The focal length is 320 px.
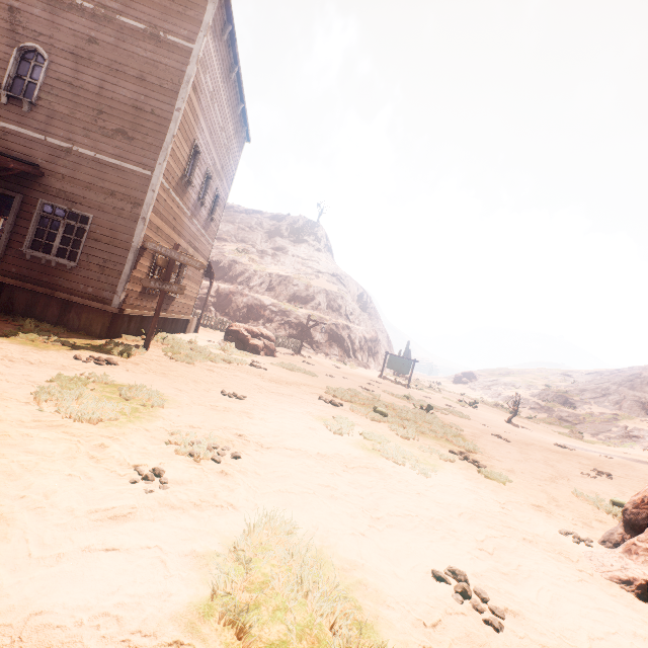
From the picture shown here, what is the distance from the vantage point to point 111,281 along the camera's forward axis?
9.21m

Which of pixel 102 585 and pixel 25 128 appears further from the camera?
pixel 25 128

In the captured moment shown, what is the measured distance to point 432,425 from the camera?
10.8 metres

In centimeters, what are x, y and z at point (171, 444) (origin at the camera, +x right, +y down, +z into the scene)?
(-200, 158, 424)

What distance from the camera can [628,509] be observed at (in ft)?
16.3

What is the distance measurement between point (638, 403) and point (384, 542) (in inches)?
1494

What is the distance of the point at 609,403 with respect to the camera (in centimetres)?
3014

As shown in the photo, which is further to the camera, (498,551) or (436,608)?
(498,551)

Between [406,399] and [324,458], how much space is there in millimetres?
11992

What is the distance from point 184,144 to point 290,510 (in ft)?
36.9

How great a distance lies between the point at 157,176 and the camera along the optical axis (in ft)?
30.8

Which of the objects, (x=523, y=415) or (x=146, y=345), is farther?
(x=523, y=415)

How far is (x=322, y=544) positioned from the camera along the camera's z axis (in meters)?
3.10

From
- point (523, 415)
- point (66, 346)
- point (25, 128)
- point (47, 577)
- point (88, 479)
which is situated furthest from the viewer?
point (523, 415)

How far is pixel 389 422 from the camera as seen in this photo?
31.8 ft

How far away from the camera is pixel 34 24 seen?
897 cm

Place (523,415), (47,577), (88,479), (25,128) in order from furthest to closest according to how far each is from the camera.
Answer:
(523,415) → (25,128) → (88,479) → (47,577)

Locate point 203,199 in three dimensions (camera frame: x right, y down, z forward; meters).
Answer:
(-5.15, -5.28, 13.79)

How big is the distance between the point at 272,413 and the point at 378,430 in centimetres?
288

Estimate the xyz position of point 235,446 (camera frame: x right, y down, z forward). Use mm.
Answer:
(-1307, 1800, 4781)

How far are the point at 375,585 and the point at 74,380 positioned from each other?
5.26 metres

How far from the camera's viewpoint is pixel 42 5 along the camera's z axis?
9.01 m

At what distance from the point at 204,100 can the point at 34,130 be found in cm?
492
